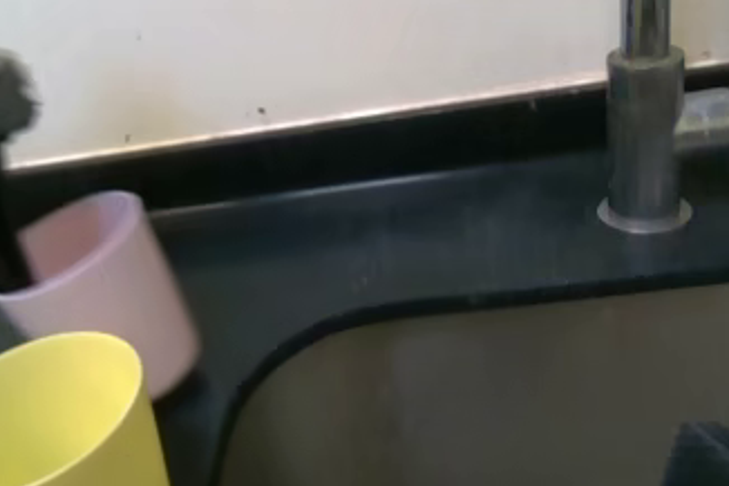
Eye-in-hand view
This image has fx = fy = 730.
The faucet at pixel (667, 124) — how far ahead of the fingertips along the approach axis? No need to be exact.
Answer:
Around 0.28 m.
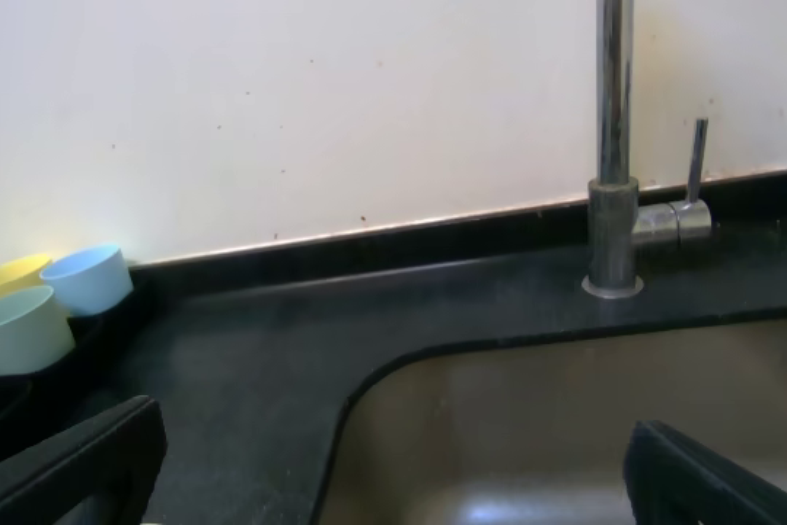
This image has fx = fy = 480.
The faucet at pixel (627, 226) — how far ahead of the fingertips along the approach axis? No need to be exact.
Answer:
Around 0.28 m.
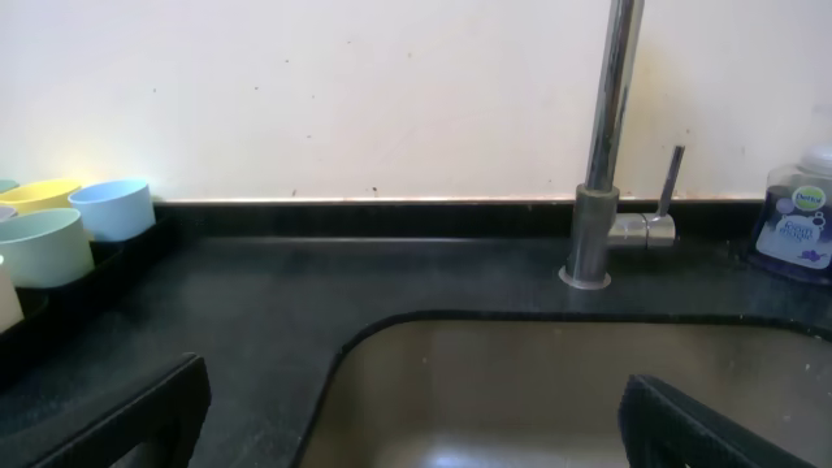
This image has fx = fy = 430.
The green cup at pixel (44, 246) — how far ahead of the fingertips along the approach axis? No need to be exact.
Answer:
Around 0.25 m.
